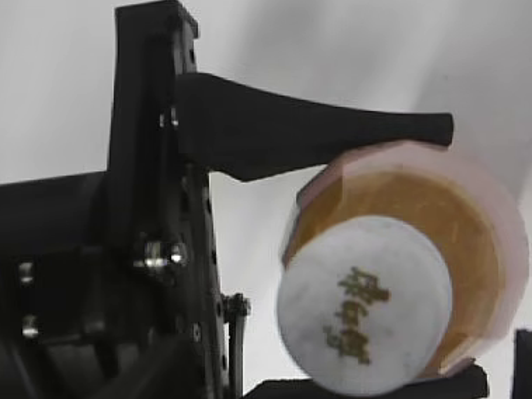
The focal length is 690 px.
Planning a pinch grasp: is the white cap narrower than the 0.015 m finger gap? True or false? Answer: false
